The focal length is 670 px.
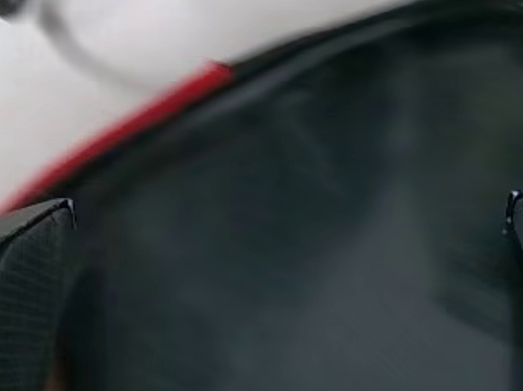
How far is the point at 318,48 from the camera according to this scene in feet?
0.414

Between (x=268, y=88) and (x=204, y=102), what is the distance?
0.012m

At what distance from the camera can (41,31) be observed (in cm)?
17.0

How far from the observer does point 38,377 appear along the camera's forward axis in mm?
85

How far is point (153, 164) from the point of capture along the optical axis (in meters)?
0.117

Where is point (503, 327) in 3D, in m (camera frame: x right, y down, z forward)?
(0.036, 0.020, 0.102)

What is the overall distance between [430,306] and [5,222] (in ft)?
0.204

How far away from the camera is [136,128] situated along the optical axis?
118 mm

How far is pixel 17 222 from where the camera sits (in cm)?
8.3

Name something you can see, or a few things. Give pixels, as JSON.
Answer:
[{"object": "case", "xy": [365, 266]}]

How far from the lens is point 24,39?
16.9cm

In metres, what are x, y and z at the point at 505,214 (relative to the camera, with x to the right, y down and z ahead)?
(0.038, 0.003, 0.107)

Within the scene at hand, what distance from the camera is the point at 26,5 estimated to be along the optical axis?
0.572 feet
